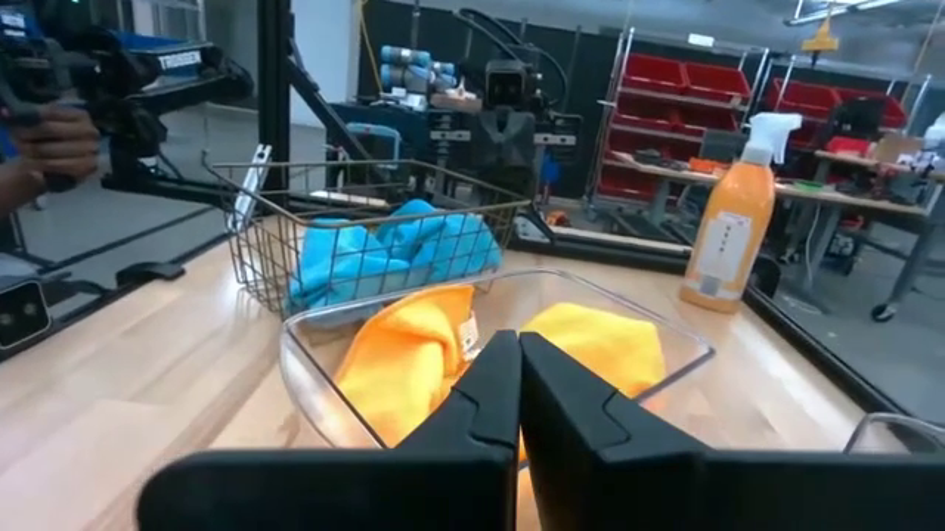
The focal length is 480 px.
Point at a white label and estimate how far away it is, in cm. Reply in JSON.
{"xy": [727, 238], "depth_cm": 59.2}
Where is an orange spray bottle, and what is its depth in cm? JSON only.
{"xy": [740, 207], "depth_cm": 58.2}
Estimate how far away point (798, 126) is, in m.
0.538
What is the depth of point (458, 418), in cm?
6.6
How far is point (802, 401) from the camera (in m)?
0.450
